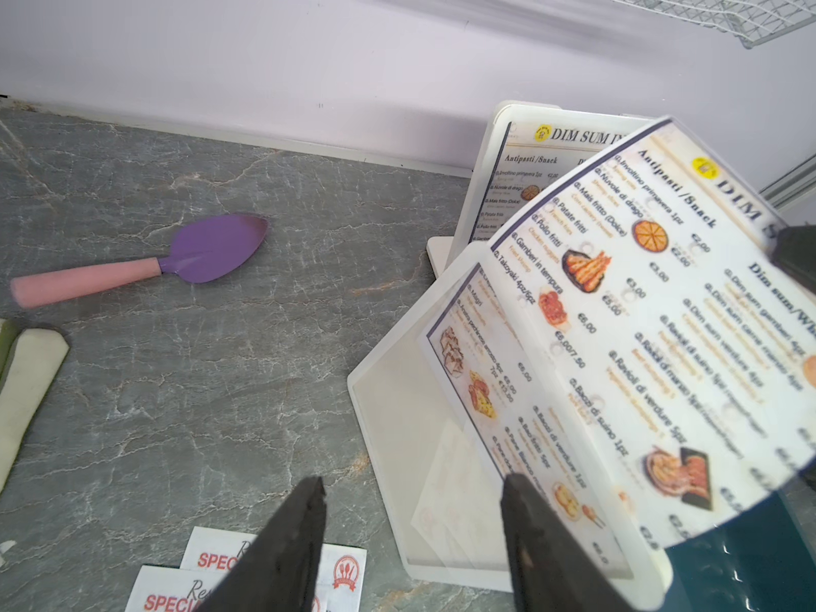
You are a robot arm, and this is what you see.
Input: Taking horizontal pixel position as a number rising toward the right, does the purple trowel score higher than the Dim Sum menu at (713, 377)?
Output: no
Input: Using a camera frame where z increases straight out from the lens, is the z value of the purple trowel larger than that of the Dim Sum menu?
Output: yes
Input: To set a block down between the Dim Sum menu and the purple trowel in the image, which side of the Dim Sum menu should it go on, right or left?
Output: left
Input: Does `assert z(the Dim Sum menu) <= z(the purple trowel)` pass, with z the distance along the camera's optical axis?
Output: yes
